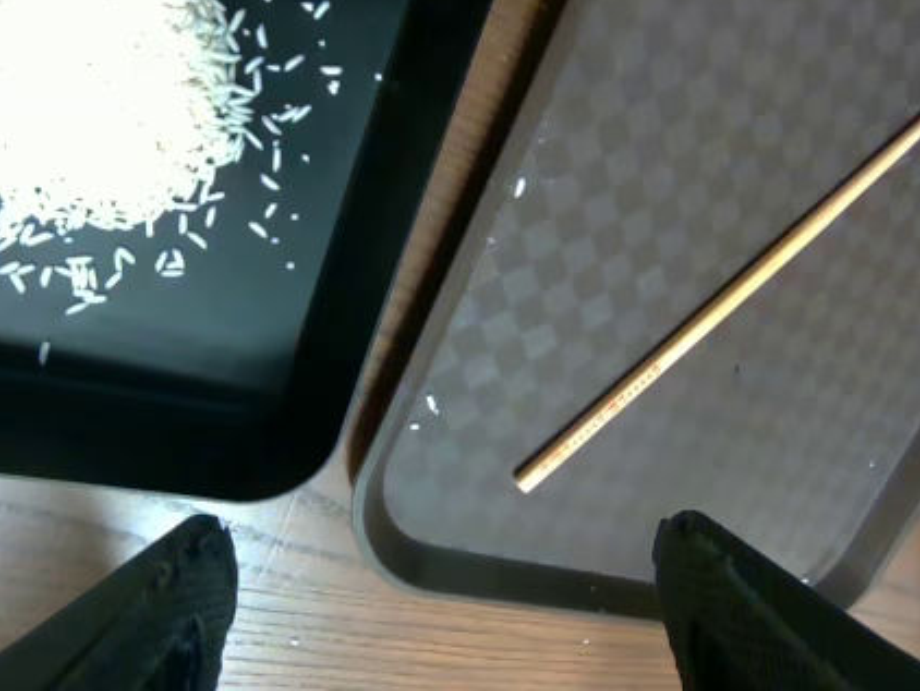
> How far sideways must you move the gripper to be aligned with the black tray near x=184, y=399?
Left 8.3 cm
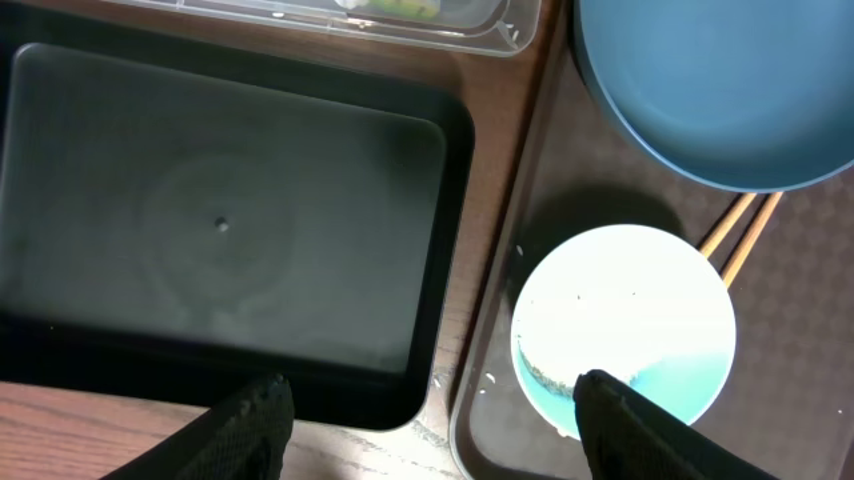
> How far sideways must you move the gripper to be aligned with the black tray near x=232, y=192?
Left 11.9 cm
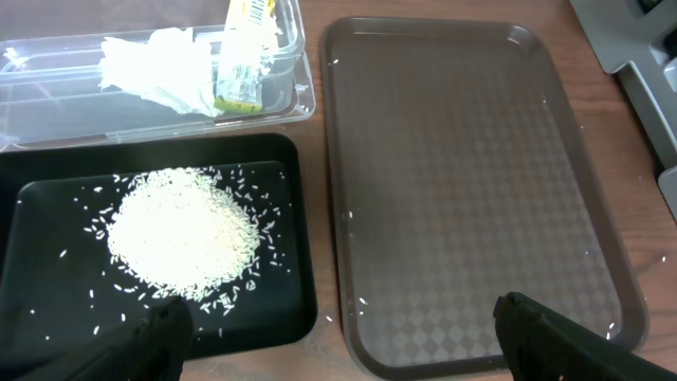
> How far sideways must you move the gripper to be aligned with the brown tray near x=473, y=221?
Right 14.0 cm
